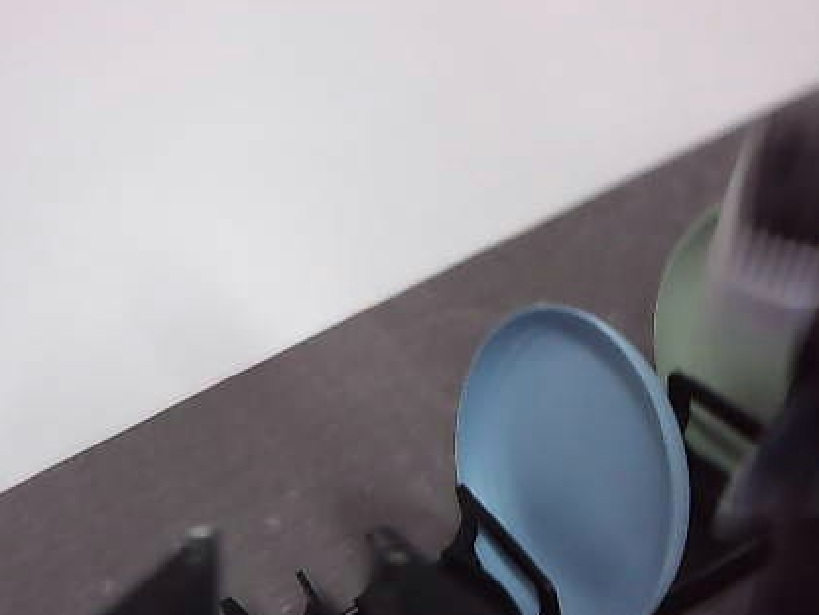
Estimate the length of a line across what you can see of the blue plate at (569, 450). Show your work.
Actual size ≈ 19.0 cm
Edge pixels: (496, 329), (663, 596)
Apparent size = √((663 - 496)² + (596 - 329)²) = 315 px
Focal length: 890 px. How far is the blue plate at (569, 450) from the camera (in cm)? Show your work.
Depth = focal length × actual size / apparent size = 890 × 19.0 / 315 = 53.7 cm
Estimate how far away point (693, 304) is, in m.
0.597
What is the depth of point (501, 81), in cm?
85.8
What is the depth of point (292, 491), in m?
0.746
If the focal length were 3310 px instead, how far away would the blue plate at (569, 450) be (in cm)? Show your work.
Depth = focal length × actual size / apparent size = 3310 × 19.0 / 315 = 199.7 cm
